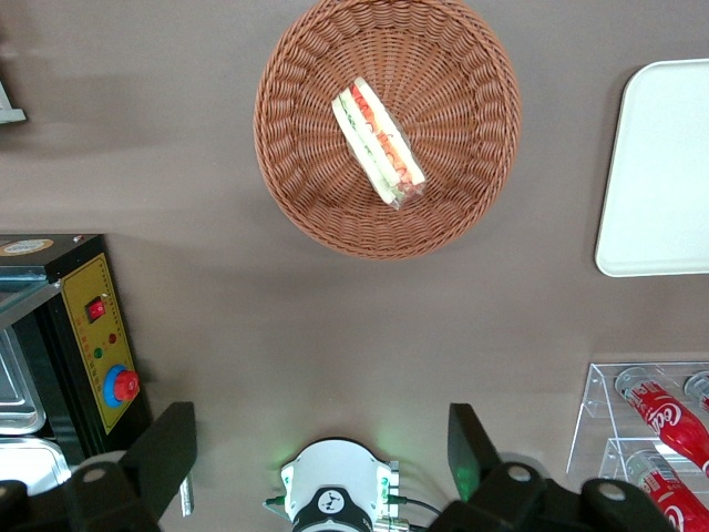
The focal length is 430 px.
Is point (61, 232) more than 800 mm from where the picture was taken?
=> No
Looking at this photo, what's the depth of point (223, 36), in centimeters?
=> Approximately 48.4 cm
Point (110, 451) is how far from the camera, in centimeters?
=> Approximately 58.3 cm
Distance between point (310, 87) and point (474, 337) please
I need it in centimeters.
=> Approximately 41.0 cm
